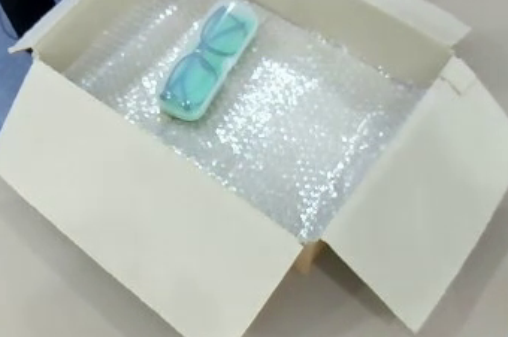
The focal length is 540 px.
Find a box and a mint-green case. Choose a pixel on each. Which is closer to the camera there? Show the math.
Box: pixel (144, 236), depth: about 48.5 cm
Mint-green case: pixel (211, 58), depth: about 59.2 cm
Depths: 48.5 < 59.2
Answer: box
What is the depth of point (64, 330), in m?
0.53
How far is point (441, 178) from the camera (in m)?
0.45
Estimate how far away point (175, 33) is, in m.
0.64
